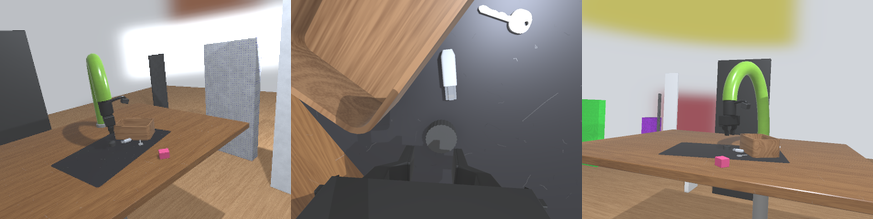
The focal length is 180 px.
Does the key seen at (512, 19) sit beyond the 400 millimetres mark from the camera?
No.
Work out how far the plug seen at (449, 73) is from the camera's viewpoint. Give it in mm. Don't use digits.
One hundred seventy-eight millimetres.
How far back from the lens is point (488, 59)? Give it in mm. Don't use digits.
One hundred eighty-four millimetres.
